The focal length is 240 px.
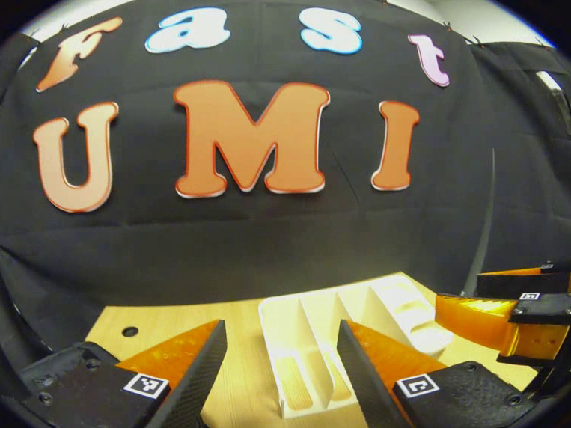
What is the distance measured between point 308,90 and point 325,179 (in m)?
0.234

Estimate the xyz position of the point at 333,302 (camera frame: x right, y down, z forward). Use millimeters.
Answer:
(88, 179, 396)

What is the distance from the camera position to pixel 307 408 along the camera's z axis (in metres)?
0.263

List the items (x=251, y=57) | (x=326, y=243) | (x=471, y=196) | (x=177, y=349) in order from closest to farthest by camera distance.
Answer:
1. (x=177, y=349)
2. (x=251, y=57)
3. (x=326, y=243)
4. (x=471, y=196)

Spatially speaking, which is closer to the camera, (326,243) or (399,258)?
(326,243)

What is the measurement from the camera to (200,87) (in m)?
0.388

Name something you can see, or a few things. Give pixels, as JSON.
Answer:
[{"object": "wooden table", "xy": [247, 420]}, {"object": "white slotted bookshelf rack", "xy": [315, 331]}]

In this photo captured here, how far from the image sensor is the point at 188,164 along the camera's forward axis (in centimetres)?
44.1

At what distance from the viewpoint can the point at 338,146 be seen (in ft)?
1.717

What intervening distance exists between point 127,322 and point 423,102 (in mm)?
1094

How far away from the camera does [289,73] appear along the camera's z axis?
0.429 m

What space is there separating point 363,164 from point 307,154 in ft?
0.519

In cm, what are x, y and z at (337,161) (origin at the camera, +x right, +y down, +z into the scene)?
(12.0, -14.0, 53.5)

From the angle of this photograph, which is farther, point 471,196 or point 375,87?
point 471,196

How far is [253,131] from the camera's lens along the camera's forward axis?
450 millimetres

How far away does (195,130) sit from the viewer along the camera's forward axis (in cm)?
41.7

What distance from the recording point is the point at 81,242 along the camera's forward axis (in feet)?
1.385

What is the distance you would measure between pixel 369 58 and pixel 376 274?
28.37 inches
